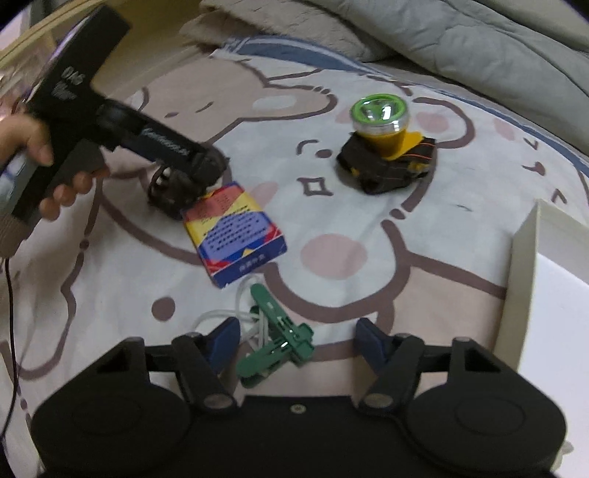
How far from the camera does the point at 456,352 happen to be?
0.074 metres

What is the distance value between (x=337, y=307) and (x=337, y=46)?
0.504m

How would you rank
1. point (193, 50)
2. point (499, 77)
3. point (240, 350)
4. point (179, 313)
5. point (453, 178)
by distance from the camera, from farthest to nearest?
point (193, 50) > point (499, 77) > point (453, 178) > point (179, 313) > point (240, 350)

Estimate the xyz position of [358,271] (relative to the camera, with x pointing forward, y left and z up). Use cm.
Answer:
(19.3, -4.1, -1.2)

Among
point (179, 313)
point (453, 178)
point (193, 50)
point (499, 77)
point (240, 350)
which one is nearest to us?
point (240, 350)

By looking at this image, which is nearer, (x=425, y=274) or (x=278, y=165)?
(x=425, y=274)

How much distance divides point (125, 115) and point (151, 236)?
13.0cm

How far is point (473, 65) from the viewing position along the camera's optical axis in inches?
13.27

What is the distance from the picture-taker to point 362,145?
21.5 centimetres

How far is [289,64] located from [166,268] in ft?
1.344

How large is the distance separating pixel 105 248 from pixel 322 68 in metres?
0.421

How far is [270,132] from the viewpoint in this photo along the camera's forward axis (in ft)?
1.006

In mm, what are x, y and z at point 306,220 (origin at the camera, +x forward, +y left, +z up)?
(225, -5, 28)

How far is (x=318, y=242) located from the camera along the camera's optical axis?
8.33 inches

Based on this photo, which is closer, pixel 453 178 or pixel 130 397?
pixel 130 397

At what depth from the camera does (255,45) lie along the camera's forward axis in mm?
432

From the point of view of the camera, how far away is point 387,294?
0.591ft

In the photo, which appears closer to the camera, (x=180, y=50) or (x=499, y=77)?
(x=499, y=77)

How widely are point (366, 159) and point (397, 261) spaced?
0.295 ft

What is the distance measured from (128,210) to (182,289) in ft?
0.438

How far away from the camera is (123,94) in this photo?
0.448m

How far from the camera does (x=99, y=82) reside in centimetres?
54.1

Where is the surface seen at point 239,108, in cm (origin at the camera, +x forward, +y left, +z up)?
(35.1, 8.9, 21.4)
